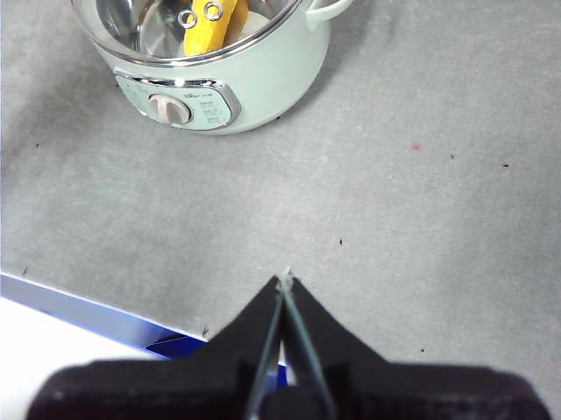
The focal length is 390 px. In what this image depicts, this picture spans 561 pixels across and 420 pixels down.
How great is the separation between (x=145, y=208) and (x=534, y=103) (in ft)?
1.439

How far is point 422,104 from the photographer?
442mm

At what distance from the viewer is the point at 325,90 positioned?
18.28 inches

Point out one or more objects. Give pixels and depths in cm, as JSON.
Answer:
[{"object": "pot", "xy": [263, 80], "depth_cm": 37.2}, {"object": "corn", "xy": [206, 26], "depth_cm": 40.1}]

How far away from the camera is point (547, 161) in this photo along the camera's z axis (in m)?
0.403

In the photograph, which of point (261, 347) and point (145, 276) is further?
point (145, 276)

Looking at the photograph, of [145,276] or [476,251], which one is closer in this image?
[476,251]

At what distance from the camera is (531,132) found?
0.415m

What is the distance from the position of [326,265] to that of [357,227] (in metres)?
0.051

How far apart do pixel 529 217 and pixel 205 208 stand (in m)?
0.331

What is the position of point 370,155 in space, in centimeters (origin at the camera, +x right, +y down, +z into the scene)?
(9.0, -5.8, 43.1)

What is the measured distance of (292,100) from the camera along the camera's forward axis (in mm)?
425

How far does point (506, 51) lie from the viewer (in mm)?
449

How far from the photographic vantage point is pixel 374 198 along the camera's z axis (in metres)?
0.415

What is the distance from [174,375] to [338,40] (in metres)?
0.493

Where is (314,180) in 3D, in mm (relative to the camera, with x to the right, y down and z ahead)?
(29, -31, 430)

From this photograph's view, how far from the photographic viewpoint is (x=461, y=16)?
1.549 feet
